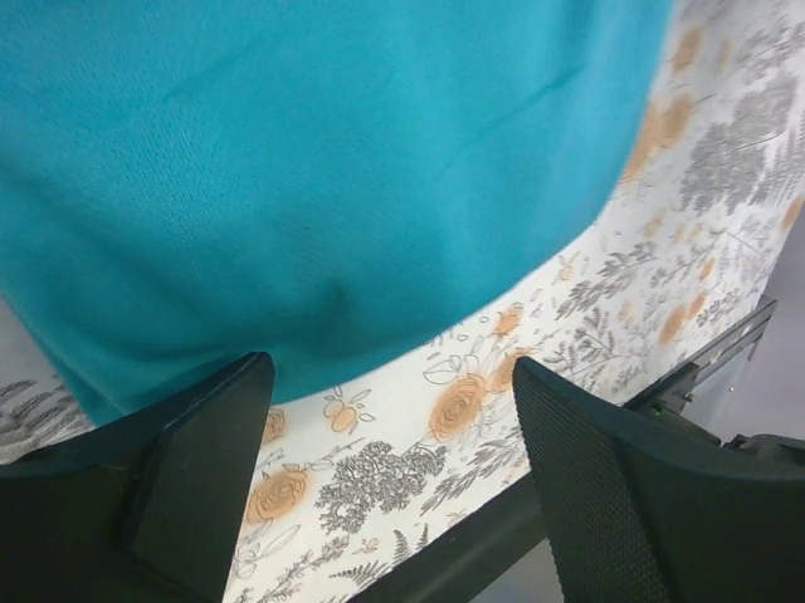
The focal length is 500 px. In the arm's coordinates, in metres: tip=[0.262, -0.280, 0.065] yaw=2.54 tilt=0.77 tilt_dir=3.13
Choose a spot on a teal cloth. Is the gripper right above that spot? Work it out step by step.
Teal cloth: at (303, 181)
Spot straight below the gripper: (352, 339)
Gap right in the image ≈ -0.014 m
Gap up in the image ≈ 0.054 m
Image right, in the arm's axes = (cos(yaw), sin(yaw)) = (cos(2.54), sin(2.54)) = (-0.824, 0.566)
Image up, in the arm's axes = (-sin(yaw), cos(yaw)) = (-0.566, -0.824)
Move = gap right × image right + gap up × image up = -0.014 × (-0.824, 0.566) + 0.054 × (-0.566, -0.824) = (-0.019, -0.052) m
Target = tip + move = (0.262, -0.280) + (-0.019, -0.052) = (0.243, -0.332) m
Distance to move = √((-0.019)² + (-0.052)²) = 0.055 m
Lined up (within 0.02 m)? 0.055 ≥ 0.02, so no
